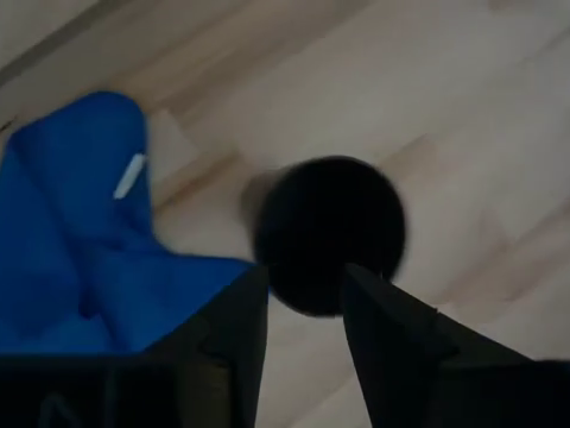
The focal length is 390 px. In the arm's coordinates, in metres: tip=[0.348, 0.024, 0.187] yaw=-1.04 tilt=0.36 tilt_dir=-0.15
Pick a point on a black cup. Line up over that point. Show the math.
Black cup: pixel (330, 233)
Going straight down, the gripper lands at: (256, 248)
Gap right in the picture ≈ 0.037 m
Gap up in the picture ≈ 0.006 m
Picture right, in the arm's axes = (cos(yaw), sin(yaw)) = (cos(-1.04), sin(-1.04)) = (0.506, -0.862)
Picture up, in the arm's axes = (-sin(yaw), cos(yaw)) = (0.862, 0.506)
Move = gap right * picture right + gap up * picture up = 0.037 * (0.506, -0.862) + 0.006 * (0.862, 0.506) = (0.024, -0.029) m
Goal = tip + move = (0.348, 0.024) + (0.024, -0.029) = (0.372, -0.005) m
Distance to move = sqrt(0.024^2 + (-0.029)^2) = 0.038 m
Lined up to begin with (within 0.02 m)? 0.038 >= 0.02, so no
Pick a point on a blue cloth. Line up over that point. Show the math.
Blue cloth: pixel (83, 268)
Going straight down, the gripper lands at: (256, 248)
Gap right in the picture ≈ -0.103 m
Gap up in the picture ≈ -0.027 m
Picture right, in the arm's axes = (cos(yaw), sin(yaw)) = (cos(-1.04), sin(-1.04)) = (0.506, -0.862)
Picture up, in the arm's axes = (-sin(yaw), cos(yaw)) = (0.862, 0.506)
Move = gap right * picture right + gap up * picture up = -0.103 * (0.506, -0.862) + (-0.027) * (0.862, 0.506) = (-0.075, 0.075) m
Goal = tip + move = (0.348, 0.024) + (-0.075, 0.075) = (0.273, 0.099) m
Distance to move = sqrt((-0.075)^2 + 0.075^2) = 0.106 m
Lined up to begin with (within 0.02 m)? 0.106 >= 0.02, so no
